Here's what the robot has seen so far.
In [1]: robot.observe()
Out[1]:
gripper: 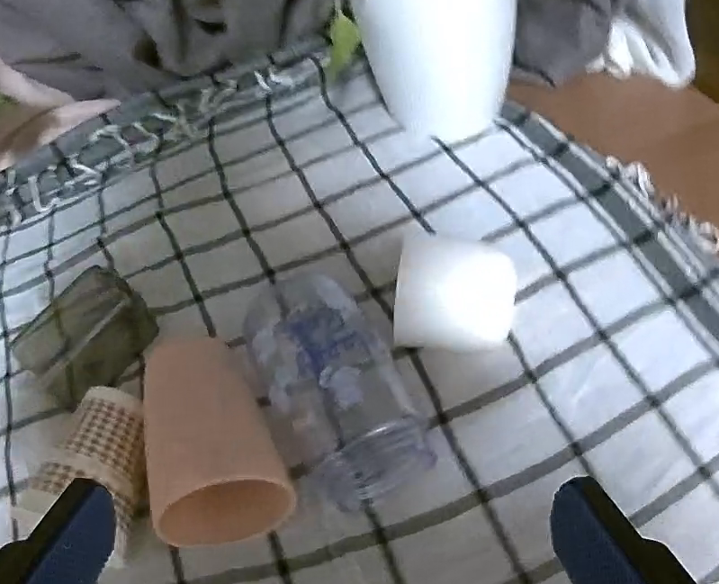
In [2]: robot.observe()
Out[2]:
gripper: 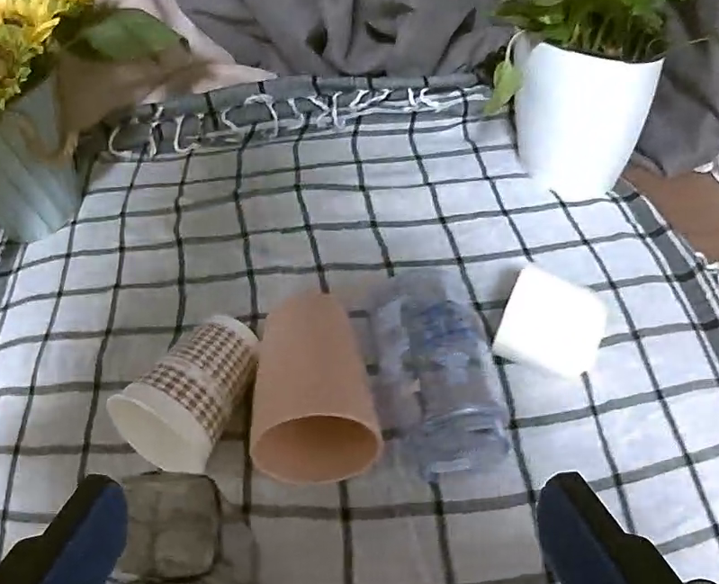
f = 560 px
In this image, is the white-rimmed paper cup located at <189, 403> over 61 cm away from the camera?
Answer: no
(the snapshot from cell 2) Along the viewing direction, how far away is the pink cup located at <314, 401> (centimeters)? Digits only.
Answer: 28.6
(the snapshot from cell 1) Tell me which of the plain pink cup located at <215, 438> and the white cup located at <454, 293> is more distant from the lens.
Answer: white cup
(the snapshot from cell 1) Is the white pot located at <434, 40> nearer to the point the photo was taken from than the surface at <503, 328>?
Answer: no
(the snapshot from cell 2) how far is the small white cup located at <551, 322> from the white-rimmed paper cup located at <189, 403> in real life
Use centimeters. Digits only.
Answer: 22.5
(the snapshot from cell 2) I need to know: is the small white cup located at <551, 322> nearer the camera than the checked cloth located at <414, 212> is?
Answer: yes
